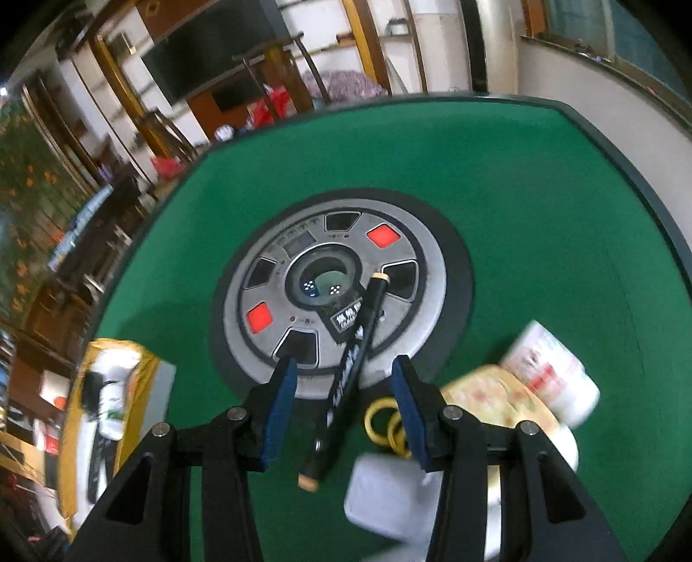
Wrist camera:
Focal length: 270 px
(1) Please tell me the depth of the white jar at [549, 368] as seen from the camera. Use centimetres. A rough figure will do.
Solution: Roughly 11 centimetres from the viewpoint.
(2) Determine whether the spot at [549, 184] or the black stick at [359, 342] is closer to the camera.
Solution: The black stick at [359, 342] is nearer the lens.
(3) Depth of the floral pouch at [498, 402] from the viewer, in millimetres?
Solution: Its depth is about 112 millimetres.
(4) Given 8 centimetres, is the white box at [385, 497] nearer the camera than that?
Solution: no
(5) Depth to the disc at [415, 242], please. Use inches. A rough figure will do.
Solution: I'd say 8 inches.
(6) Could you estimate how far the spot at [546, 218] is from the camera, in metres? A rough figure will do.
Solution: Roughly 0.19 metres from the viewpoint.
